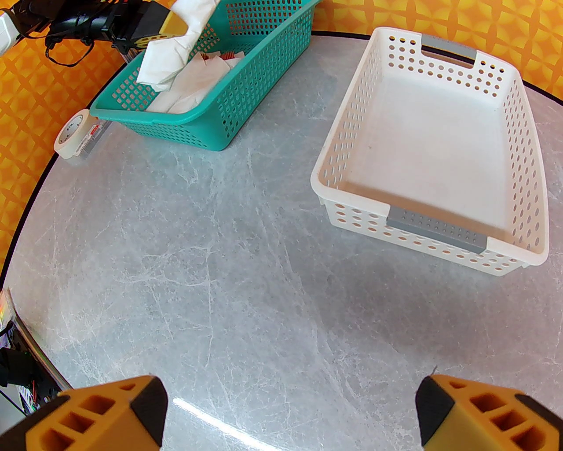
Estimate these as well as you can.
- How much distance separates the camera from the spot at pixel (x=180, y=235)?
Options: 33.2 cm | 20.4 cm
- 33.2 cm
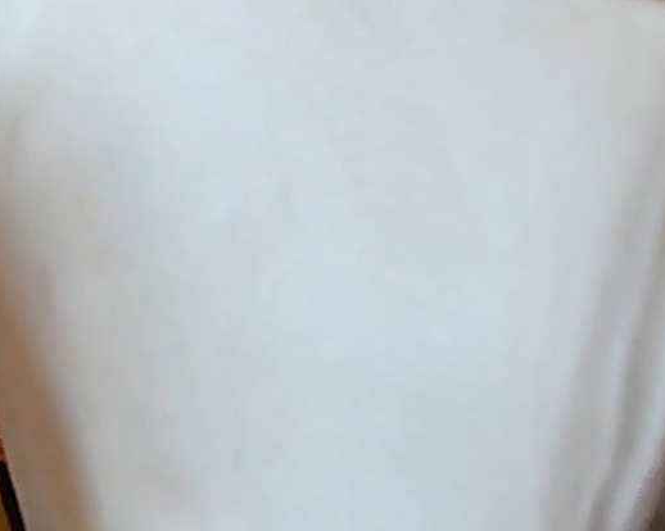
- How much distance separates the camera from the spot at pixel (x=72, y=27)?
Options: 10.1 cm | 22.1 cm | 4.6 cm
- 10.1 cm
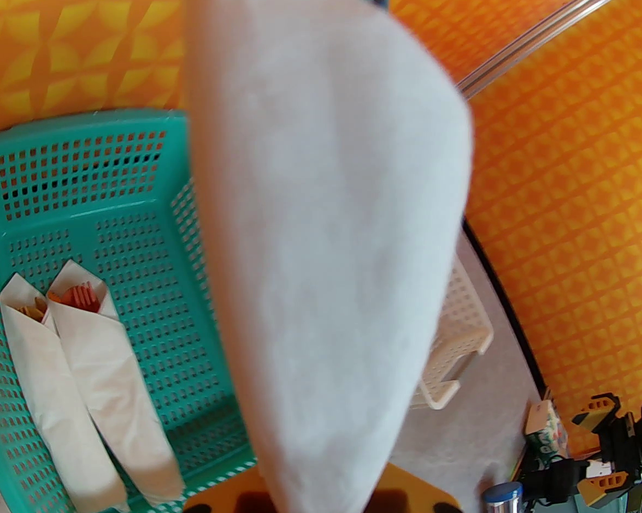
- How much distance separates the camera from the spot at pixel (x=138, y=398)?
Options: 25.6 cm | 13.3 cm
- 25.6 cm
